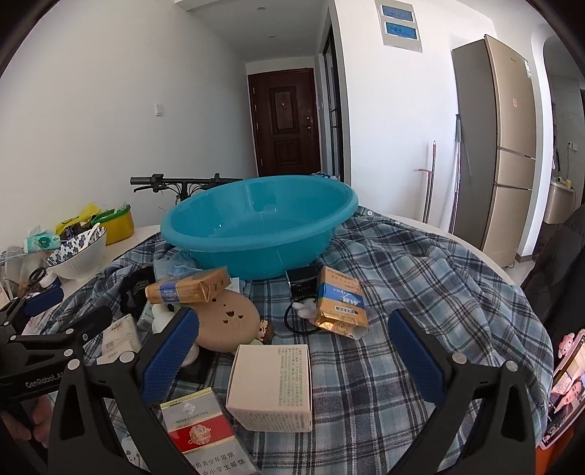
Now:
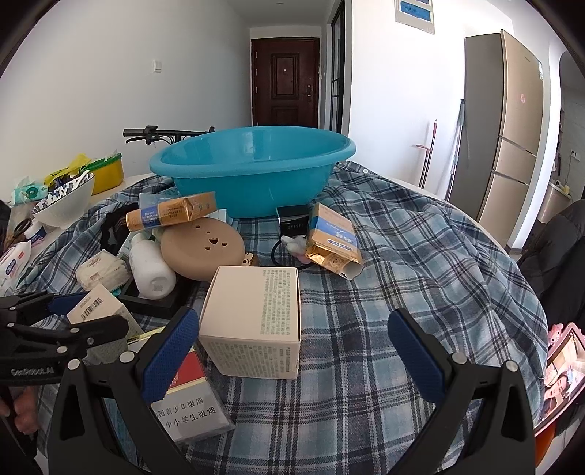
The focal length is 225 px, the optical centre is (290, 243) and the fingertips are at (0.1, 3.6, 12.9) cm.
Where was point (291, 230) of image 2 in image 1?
[301, 291]
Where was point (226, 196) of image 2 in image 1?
[238, 264]
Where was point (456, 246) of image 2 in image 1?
[459, 288]
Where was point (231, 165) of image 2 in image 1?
[240, 234]
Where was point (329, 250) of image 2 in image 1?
[337, 319]
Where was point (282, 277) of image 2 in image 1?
[295, 355]
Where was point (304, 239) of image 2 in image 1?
[313, 303]
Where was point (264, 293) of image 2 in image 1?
[280, 370]
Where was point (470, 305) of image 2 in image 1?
[471, 348]
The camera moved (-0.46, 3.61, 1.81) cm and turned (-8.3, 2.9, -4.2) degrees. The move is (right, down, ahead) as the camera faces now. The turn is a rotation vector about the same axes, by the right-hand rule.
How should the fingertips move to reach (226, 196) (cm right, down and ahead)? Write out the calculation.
In image 1: (238, 264)
Lens distortion: too large to triangulate
Depth by eye ≈ 25.7 cm
Right of the camera ≈ -7.6 cm
Down from the camera ≈ -5.6 cm
Offset = (right, down, depth) - fingertips = (-7.6, -5.6, 25.7) - (0.1, 3.6, 12.9) = (-7.7, -9.2, 12.8) cm
Between the fingers? no
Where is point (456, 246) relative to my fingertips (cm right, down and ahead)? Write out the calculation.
In image 1: (459, 288)
Lens distortion: too large to triangulate
Depth by eye ≈ 22.4 cm
Right of the camera ≈ 20.5 cm
Down from the camera ≈ 0.3 cm
Offset = (right, down, depth) - fingertips = (20.5, 0.3, 22.4) - (0.1, 3.6, 12.9) = (20.4, -3.3, 9.5) cm
Between the fingers? no
